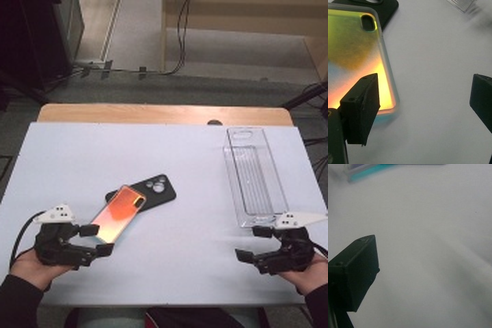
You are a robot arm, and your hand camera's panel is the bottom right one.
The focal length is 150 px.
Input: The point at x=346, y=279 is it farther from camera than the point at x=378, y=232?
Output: No
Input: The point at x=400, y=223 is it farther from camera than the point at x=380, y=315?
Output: Yes
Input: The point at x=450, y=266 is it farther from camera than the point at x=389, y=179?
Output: No
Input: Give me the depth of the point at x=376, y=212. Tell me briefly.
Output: Approximately 23.8 centimeters.
